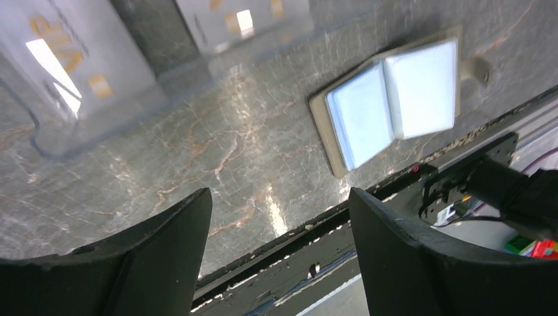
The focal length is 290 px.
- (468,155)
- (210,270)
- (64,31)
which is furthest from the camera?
(468,155)

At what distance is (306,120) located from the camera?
26.4 centimetres

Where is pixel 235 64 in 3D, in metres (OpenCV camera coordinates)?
(-0.036, -0.071, 0.213)

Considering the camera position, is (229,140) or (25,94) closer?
(25,94)

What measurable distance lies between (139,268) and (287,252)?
0.902ft

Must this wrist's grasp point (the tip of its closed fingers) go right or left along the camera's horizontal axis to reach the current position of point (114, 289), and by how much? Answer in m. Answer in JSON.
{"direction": "left", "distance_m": 0.035}

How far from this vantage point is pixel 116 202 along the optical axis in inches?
8.52

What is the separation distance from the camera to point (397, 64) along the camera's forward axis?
263 mm

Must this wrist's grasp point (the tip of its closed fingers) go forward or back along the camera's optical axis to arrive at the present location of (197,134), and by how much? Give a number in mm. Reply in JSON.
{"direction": "forward", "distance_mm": 73}

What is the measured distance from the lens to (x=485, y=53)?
0.34 metres

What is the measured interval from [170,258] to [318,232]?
0.27 meters

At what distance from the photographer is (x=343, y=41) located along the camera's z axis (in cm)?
24.6

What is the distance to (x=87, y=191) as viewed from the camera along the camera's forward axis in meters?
0.20

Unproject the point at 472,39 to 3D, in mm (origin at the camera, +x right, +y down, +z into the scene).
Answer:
(213, -136, 319)

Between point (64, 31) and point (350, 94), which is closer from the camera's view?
point (64, 31)

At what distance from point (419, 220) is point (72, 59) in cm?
43.7

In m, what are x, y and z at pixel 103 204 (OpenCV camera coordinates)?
(-0.135, 0.034, 0.213)

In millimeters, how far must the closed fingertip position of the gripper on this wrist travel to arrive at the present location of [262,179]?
122

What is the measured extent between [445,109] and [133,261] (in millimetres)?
303

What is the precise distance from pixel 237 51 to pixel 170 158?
9.6 centimetres

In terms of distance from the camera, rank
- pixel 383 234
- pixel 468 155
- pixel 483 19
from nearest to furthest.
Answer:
pixel 383 234 < pixel 483 19 < pixel 468 155

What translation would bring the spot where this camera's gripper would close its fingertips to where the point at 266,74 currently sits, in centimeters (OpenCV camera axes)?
(-1.2, -8.6, 7.8)

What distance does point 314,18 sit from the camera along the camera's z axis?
22.5cm

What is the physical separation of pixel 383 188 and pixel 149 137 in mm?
297

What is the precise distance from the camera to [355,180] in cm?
33.2

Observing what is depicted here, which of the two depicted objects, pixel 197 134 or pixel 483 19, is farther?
pixel 483 19

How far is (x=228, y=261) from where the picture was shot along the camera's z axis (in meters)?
0.29
